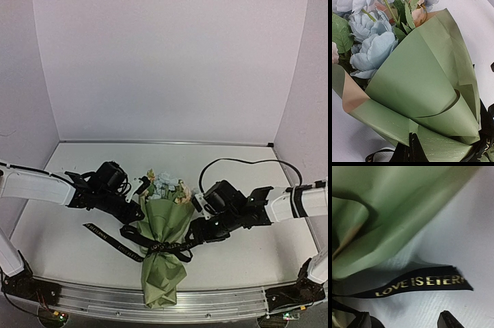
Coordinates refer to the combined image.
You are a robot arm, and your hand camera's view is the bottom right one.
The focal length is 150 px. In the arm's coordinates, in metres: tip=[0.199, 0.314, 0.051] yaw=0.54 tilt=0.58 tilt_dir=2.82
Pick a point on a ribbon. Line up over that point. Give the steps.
Ribbon: pixel (419, 285)
Where the gripper would land: (427, 292)
Gap right in the image ≈ -0.005 m
Gap up in the image ≈ 0.011 m
Image right, in the arm's axes = (cos(yaw), sin(yaw)) = (cos(0.54), sin(0.54)) = (0.858, 0.514)
Image up, in the arm's axes = (-sin(yaw), cos(yaw)) = (-0.514, 0.858)
Move = gap right × image right + gap up × image up = -0.005 × (0.858, 0.514) + 0.011 × (-0.514, 0.858) = (-0.010, 0.007) m
Target = tip + move = (0.199, 0.314) + (-0.010, 0.007) = (0.189, 0.321) m
Distance to move = √((-0.010)² + 0.007²) = 0.012 m
Already lined up (within 0.02 m)? 0.012 < 0.02, so yes
